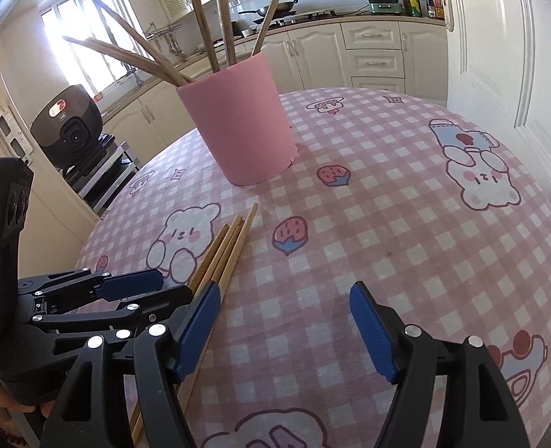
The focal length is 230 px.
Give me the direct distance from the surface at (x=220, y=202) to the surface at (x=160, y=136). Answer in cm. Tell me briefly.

Best guess: 164.1 centimetres.

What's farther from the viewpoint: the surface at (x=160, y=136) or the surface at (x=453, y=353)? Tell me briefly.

The surface at (x=160, y=136), I'd say.

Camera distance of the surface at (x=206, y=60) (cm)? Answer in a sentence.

That's 166.5 centimetres.

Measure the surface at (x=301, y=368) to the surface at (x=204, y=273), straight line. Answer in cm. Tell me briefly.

About 9.2 centimetres.

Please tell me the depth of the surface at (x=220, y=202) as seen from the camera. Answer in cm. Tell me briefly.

21.3 centimetres or so.

